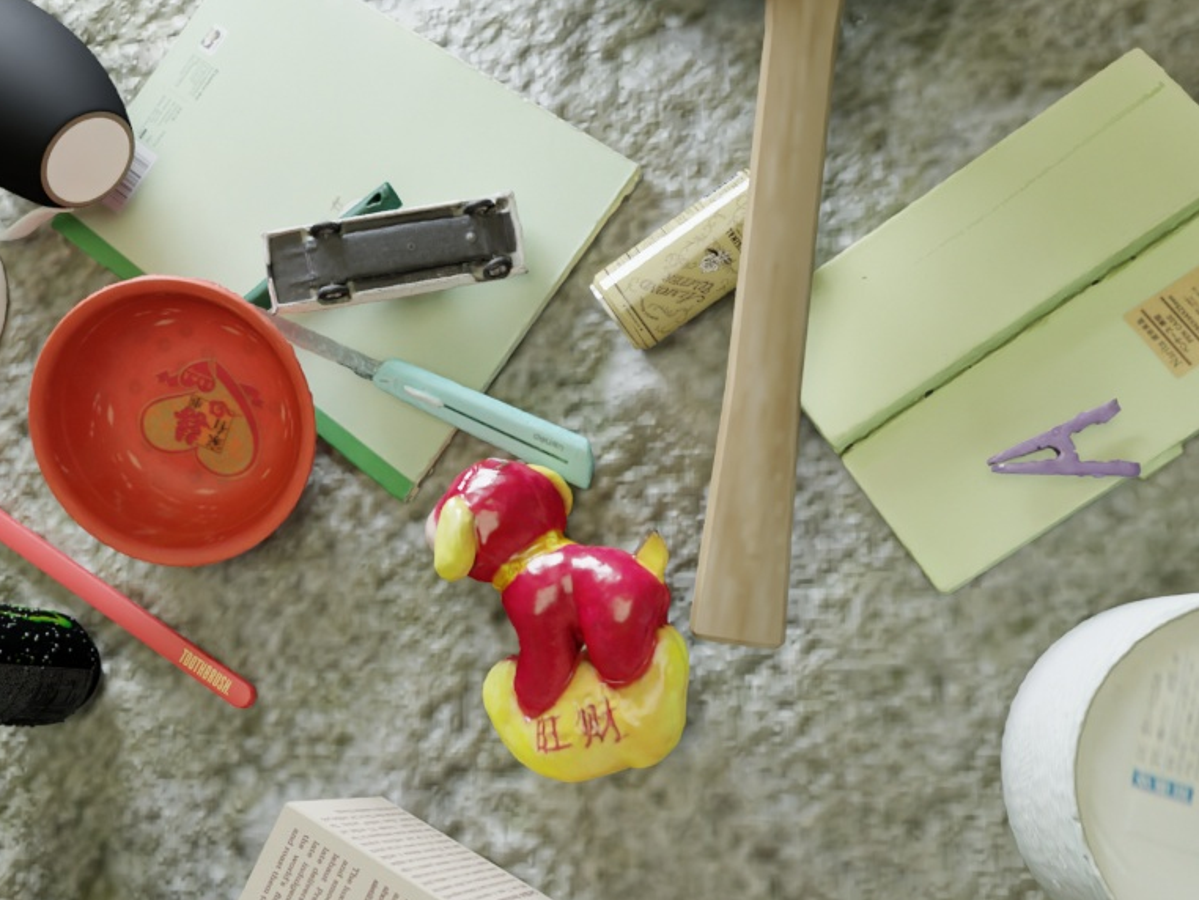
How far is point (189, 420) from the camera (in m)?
0.62
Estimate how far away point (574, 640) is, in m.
0.54
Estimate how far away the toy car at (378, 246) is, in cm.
63.5
